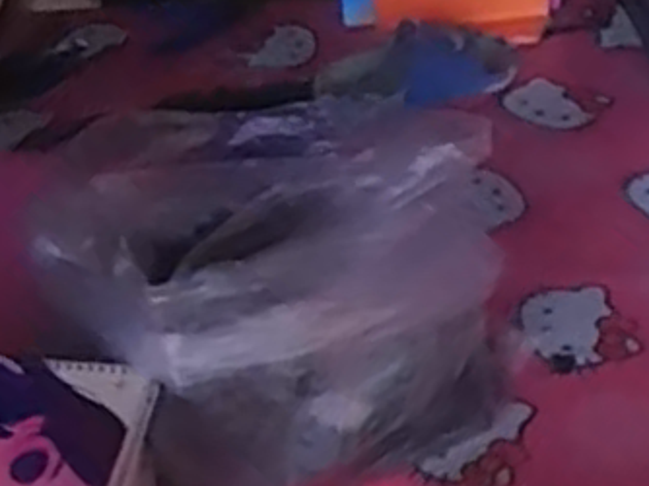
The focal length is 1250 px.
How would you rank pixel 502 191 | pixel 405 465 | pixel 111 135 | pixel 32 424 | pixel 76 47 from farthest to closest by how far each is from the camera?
pixel 76 47 > pixel 502 191 > pixel 111 135 > pixel 405 465 > pixel 32 424

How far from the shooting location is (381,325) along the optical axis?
723 mm

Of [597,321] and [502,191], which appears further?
[502,191]

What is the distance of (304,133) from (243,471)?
27.8cm

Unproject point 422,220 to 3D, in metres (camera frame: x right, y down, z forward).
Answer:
(0.057, -0.013, 0.730)

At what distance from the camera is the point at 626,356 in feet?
2.750

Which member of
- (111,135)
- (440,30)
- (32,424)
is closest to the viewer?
(32,424)

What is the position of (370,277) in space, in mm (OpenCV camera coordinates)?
(26, 19, 708)

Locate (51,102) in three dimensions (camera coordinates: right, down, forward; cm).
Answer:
(-25.3, -13.0, 115.6)

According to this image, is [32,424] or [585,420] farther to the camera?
[585,420]

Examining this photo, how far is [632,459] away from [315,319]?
0.750 feet

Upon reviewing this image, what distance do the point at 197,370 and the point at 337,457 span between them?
13.0 cm

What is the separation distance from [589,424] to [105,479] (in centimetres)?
32.6

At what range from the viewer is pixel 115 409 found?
0.663m

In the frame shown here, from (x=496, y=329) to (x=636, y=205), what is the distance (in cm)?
20.1

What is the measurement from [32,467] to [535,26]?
2.384 ft

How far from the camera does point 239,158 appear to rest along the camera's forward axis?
90.0cm

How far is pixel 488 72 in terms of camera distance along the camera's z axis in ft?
3.595

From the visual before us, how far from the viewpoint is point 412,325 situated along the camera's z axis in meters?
0.740

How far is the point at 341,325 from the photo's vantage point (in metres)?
0.698

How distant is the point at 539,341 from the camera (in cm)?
84.3

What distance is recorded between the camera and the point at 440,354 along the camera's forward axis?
0.760 meters
